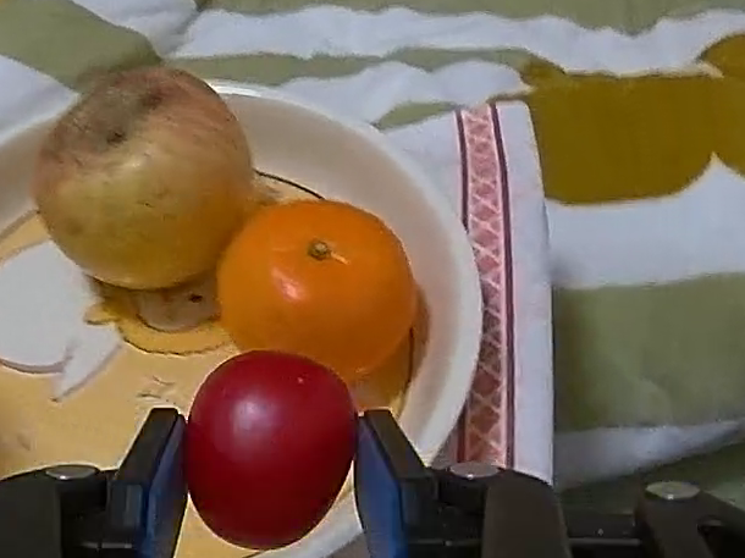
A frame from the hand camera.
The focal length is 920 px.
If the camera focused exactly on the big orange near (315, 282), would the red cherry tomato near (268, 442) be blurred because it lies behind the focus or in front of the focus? in front of the focus
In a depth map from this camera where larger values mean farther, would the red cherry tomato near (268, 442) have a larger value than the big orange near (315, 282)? no
